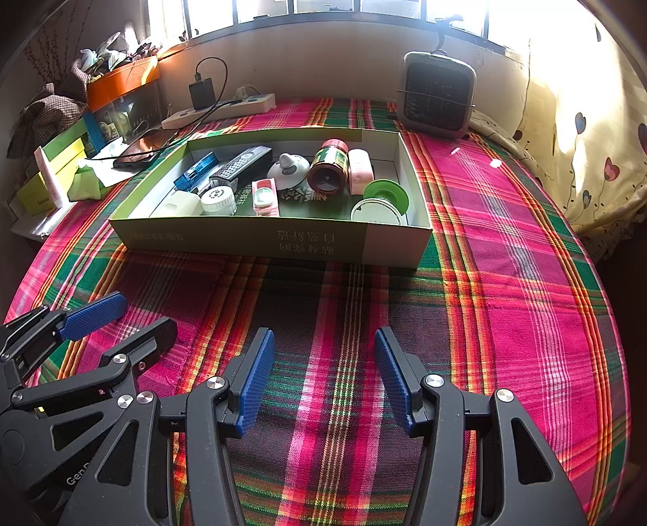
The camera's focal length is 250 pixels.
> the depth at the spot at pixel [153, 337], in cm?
10.6 centimetres
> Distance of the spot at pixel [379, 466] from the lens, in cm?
8.5 centimetres
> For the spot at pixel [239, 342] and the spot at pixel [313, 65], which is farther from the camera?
the spot at pixel [313, 65]
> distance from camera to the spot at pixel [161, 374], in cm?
11.3 centimetres
